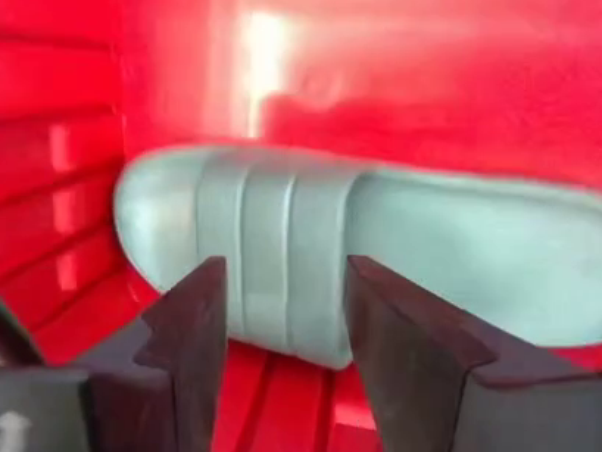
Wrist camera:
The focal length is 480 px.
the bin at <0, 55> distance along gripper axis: 93 mm
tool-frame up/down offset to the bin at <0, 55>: 44 mm up
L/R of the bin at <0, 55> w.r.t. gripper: left
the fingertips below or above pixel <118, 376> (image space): above
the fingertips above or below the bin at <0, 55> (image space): below
